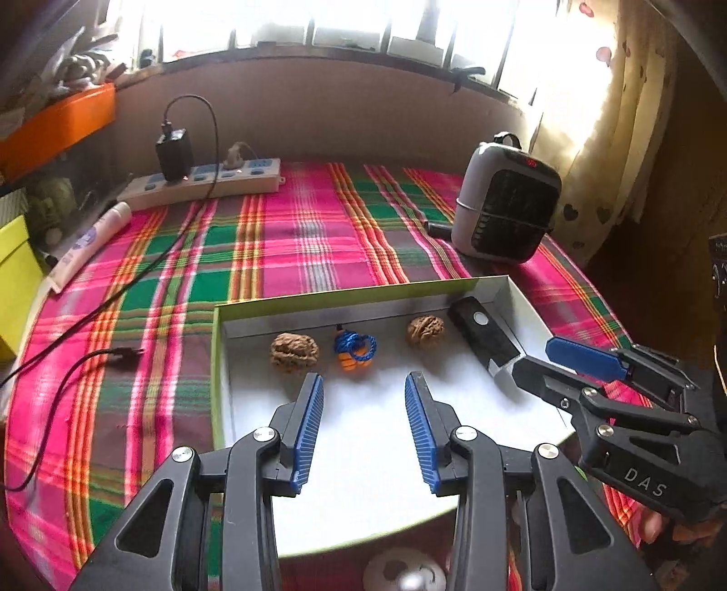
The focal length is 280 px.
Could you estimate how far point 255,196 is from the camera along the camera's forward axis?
327mm

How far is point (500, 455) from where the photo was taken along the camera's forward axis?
6.5 centimetres

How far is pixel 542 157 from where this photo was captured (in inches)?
20.58

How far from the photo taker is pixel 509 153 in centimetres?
21.4

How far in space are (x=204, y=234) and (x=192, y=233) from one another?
1.8 cm

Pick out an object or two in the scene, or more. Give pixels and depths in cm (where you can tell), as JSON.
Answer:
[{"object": "grey fan heater", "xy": [507, 202], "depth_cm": 24.2}, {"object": "walnut", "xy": [294, 351], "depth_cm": 15.8}, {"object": "power strip", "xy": [199, 181], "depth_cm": 30.1}, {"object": "tube", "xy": [89, 245]}, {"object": "trailing cable", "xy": [122, 352]}, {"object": "round button", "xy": [481, 318], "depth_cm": 20.5}]

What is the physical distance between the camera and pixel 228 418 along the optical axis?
5.54 inches

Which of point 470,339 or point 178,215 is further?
point 178,215

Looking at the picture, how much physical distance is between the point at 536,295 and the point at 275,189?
1.161 feet

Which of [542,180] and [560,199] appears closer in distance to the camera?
[542,180]

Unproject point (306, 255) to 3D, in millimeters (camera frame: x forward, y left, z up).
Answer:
(258, 54, 51)

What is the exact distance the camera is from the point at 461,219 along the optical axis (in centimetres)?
27.0

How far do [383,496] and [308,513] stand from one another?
4.3 centimetres

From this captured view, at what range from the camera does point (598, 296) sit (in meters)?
0.317

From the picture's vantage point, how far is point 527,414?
0.178 metres

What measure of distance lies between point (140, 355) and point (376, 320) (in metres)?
0.189

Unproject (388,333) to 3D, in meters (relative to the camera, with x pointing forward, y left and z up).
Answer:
(0.210, -0.018, -0.018)

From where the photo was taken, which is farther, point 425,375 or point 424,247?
point 424,247
